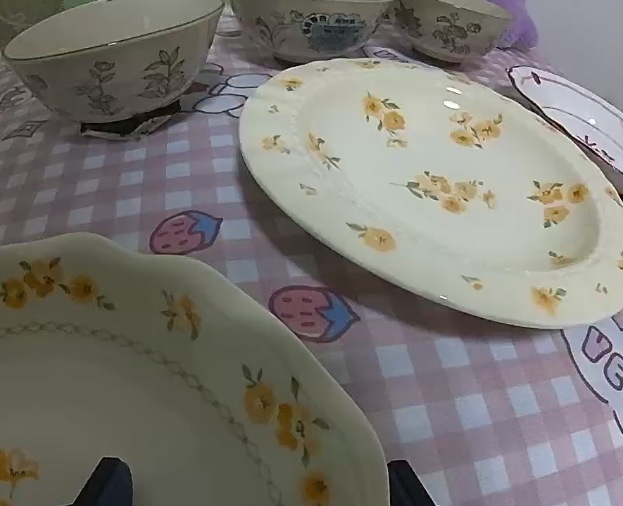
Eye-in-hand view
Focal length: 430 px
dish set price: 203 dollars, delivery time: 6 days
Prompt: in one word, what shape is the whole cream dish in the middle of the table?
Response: oval

Prompt: distance from camera to the larger flowered plate located at (439, 189)?
Response: Around 216 mm.

Prompt: I'm wondering how far the spot at (42, 191) is from the spot at (474, 27).
Response: Around 336 mm.

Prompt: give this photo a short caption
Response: floral dishes on a checkered tablecloth

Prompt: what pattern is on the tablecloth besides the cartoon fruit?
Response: pink and white gingham checks

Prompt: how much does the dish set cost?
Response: 203 dollars

Prompt: I'm wondering how far the spot at (543, 354) is from the larger flowered plate located at (439, 189).
Response: Around 96 mm.

Prompt: How much distance lies between the spot at (384, 339) and the spot at (492, 450), point to point?
Response: Around 57 mm.

